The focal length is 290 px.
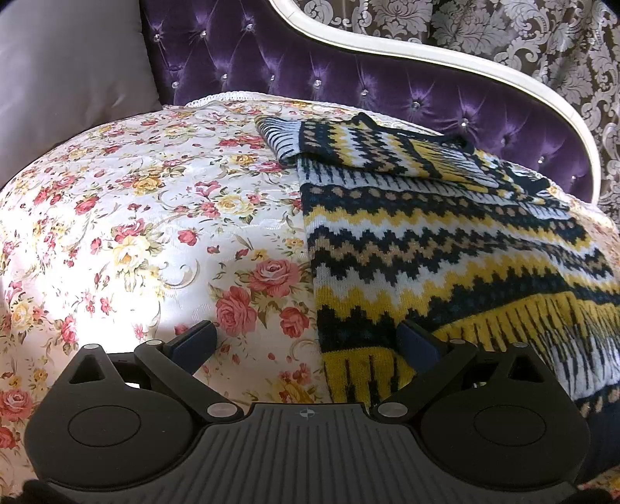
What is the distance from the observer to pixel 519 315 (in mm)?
149

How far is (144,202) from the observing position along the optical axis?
0.200 meters

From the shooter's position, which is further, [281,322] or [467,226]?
[467,226]

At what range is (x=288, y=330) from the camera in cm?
14.5

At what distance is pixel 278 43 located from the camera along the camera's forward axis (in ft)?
1.463

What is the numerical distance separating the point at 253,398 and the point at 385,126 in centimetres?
44.1

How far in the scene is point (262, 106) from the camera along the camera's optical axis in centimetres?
41.9

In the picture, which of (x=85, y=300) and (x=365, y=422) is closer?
(x=365, y=422)

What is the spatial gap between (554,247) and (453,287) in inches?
6.45

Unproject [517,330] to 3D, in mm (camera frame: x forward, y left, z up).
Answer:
(142, -133, -45)

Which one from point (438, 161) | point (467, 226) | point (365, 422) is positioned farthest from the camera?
point (438, 161)

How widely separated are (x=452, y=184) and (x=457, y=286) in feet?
0.526

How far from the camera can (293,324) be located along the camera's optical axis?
147 mm

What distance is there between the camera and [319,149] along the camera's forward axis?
9.37 inches

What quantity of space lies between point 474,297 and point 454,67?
1.592 ft

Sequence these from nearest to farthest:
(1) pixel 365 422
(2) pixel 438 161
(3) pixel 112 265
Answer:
(1) pixel 365 422 → (3) pixel 112 265 → (2) pixel 438 161

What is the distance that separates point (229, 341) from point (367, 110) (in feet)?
1.611

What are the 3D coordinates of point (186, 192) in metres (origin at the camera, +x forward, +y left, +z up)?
(0.215, 0.097, 0.053)

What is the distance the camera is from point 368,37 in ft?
1.412

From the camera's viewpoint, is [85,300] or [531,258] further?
[531,258]

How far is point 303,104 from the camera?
46.4 centimetres

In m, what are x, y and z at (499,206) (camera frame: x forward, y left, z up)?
(0.262, -0.211, 0.057)

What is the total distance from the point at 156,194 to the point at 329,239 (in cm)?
14.6
